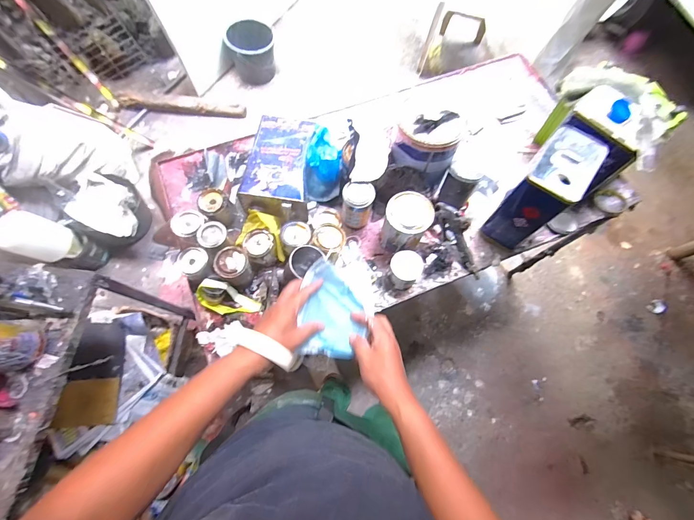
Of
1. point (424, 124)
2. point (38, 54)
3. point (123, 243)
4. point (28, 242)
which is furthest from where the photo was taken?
point (38, 54)

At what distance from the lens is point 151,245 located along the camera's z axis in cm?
149.3

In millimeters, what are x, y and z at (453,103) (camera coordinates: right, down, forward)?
(334, -487, 987)

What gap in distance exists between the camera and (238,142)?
921 mm

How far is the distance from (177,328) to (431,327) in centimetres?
106.0

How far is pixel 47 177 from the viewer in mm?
1270

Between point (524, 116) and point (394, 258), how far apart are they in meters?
0.675

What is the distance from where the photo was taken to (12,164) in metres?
1.131

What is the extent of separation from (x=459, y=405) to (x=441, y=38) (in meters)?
2.268

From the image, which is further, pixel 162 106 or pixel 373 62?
pixel 373 62

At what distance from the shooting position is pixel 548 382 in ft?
4.548

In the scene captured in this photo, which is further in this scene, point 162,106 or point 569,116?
point 162,106

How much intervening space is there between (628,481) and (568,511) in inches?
12.64

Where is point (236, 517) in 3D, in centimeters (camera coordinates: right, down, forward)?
(-8.9, 20.9, 25.6)

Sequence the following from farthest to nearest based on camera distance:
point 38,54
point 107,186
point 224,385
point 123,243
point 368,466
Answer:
point 38,54
point 123,243
point 107,186
point 224,385
point 368,466

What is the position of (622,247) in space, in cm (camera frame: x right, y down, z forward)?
(143.2, -6.6, 164.3)

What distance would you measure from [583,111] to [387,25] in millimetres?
2050

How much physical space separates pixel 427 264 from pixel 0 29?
226.1 cm

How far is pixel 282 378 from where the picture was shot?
1.379 meters

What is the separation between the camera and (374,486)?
33.1 centimetres

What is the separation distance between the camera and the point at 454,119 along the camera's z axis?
70.7 centimetres

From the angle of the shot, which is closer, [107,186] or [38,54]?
[107,186]

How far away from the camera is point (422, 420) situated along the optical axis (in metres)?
0.412
